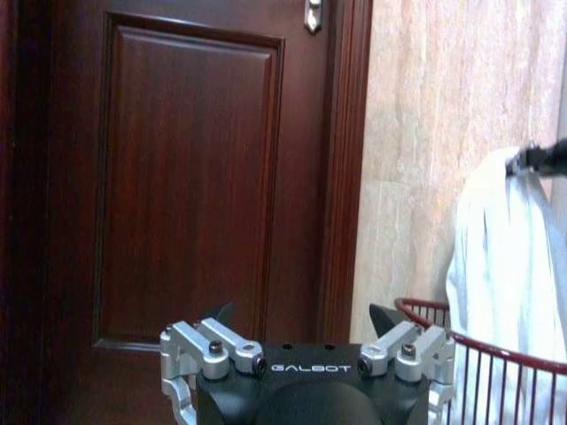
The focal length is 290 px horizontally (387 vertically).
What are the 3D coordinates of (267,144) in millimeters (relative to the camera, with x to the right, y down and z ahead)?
(-53, -139, 737)

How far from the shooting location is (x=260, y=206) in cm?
74.2

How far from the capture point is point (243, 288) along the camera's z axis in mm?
746

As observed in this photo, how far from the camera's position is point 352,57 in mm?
629

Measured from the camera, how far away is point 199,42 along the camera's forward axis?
71.3cm

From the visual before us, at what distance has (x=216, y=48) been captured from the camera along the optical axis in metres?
0.72

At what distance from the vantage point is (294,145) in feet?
2.44

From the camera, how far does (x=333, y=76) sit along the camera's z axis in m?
0.67

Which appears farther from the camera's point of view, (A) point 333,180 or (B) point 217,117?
(B) point 217,117

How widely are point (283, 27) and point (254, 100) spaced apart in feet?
0.52

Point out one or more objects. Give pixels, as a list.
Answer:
- towel (507, 265)

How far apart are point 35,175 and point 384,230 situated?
802mm

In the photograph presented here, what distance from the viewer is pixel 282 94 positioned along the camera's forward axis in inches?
28.94

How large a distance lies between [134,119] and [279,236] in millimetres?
422

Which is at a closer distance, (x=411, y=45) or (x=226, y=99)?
(x=411, y=45)

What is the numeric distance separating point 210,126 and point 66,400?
2.068 feet

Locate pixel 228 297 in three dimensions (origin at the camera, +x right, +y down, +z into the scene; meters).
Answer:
(-0.154, 0.157, 0.745)
